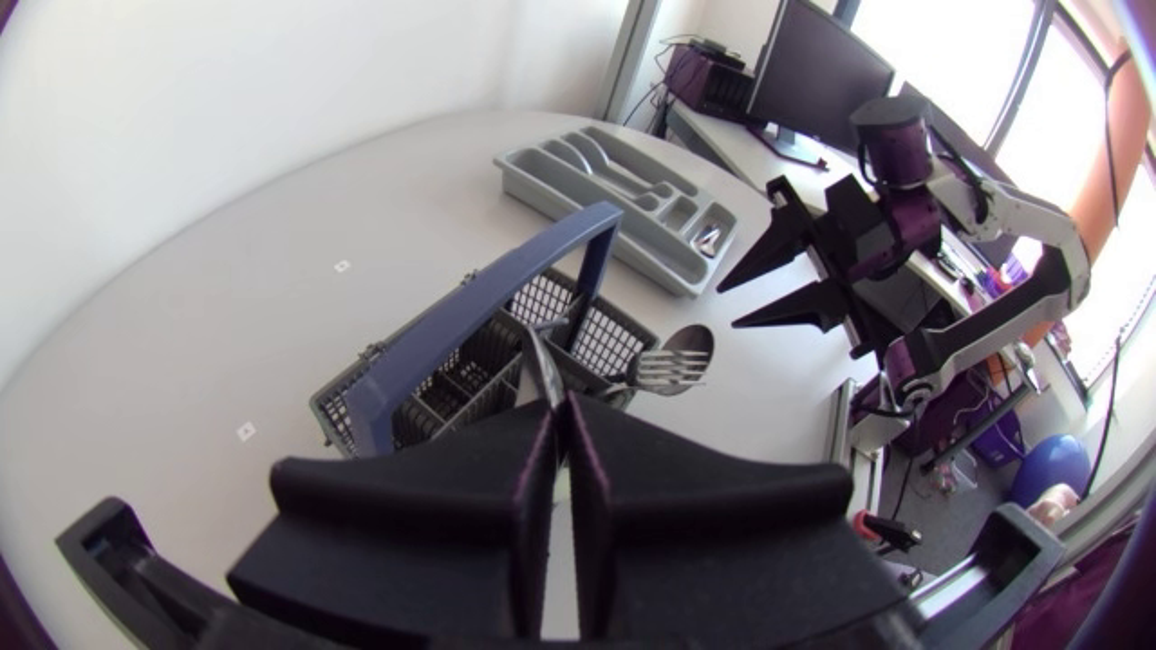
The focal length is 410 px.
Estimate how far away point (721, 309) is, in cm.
54.7
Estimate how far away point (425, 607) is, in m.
0.029
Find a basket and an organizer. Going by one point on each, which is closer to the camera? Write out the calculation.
Basket: at (443, 398), depth ≈ 33.2 cm
Organizer: at (669, 232), depth ≈ 57.5 cm
Compare the depths: 33.2 < 57.5
Closer: basket
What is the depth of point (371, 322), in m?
0.405
